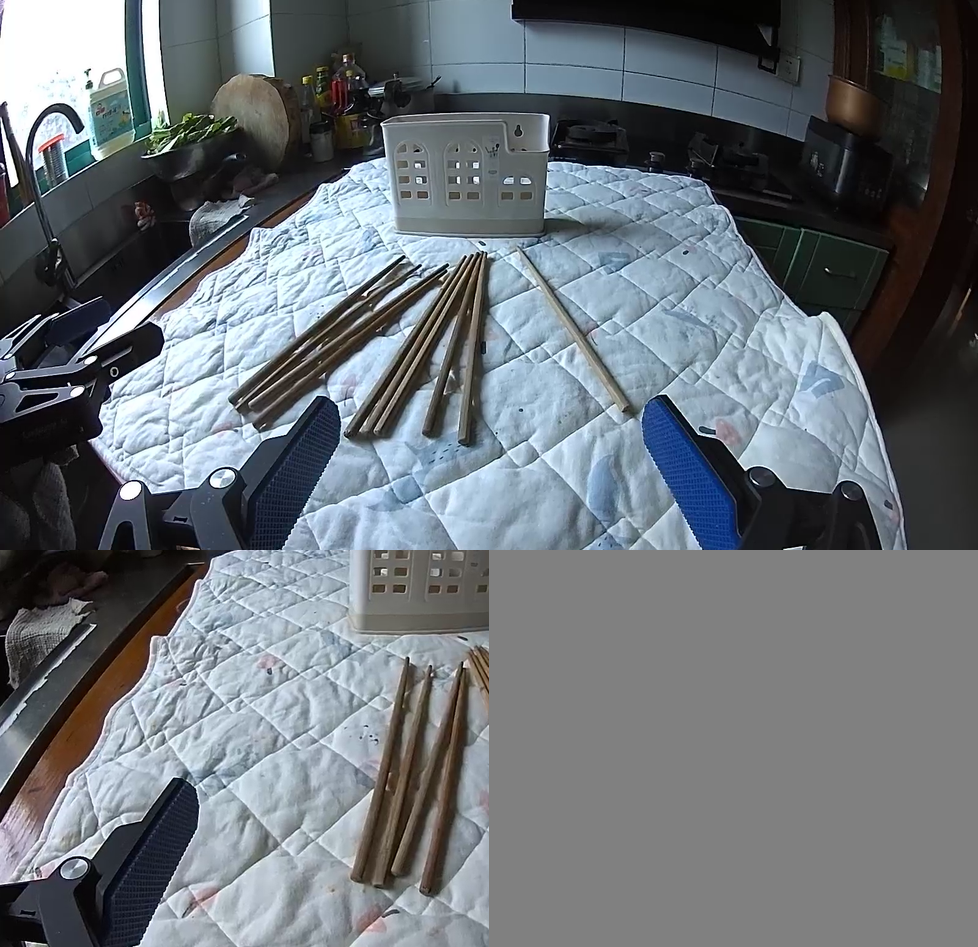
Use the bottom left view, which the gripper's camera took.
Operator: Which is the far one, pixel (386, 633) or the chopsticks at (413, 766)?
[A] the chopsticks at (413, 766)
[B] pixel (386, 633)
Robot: [B] pixel (386, 633)
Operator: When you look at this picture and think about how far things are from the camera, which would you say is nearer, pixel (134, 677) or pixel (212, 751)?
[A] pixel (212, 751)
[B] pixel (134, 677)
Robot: [A] pixel (212, 751)
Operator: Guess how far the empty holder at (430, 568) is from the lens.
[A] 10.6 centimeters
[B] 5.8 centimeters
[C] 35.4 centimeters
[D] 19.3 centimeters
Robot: [C] 35.4 centimeters
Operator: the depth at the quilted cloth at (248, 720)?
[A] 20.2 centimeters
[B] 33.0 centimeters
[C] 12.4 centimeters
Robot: [B] 33.0 centimeters
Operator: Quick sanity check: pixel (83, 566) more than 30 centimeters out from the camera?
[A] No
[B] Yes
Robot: [B] Yes
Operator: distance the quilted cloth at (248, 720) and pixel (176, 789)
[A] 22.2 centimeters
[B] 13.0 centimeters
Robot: [A] 22.2 centimeters
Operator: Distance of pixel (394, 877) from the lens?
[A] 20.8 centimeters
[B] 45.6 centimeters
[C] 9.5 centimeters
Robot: [A] 20.8 centimeters
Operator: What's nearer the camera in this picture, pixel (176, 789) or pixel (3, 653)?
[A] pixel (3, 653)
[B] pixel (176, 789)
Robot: [B] pixel (176, 789)
